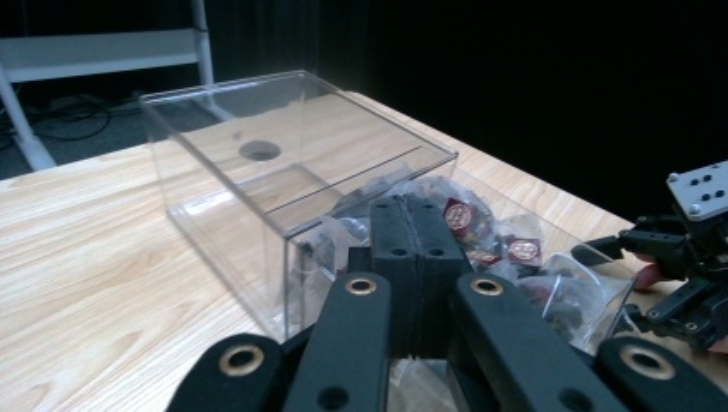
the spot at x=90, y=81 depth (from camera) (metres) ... 1.766
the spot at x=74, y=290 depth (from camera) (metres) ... 0.266
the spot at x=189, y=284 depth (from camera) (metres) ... 0.285
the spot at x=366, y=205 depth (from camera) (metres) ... 0.214
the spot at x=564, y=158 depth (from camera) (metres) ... 0.833
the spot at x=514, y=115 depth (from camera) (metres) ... 0.909
